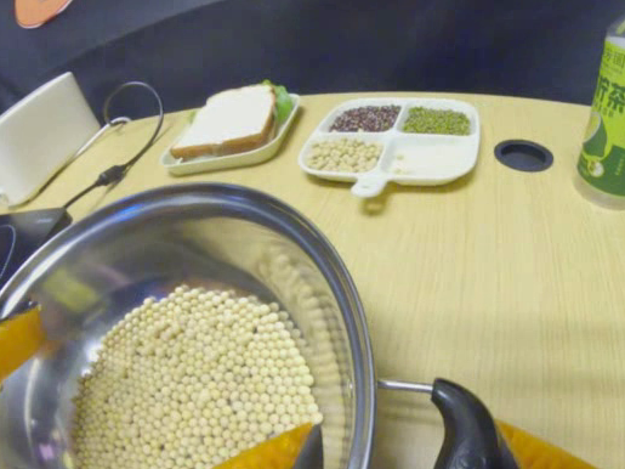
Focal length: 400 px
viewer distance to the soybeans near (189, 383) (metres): 0.212
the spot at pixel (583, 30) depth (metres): 0.386
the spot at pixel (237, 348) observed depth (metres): 0.221
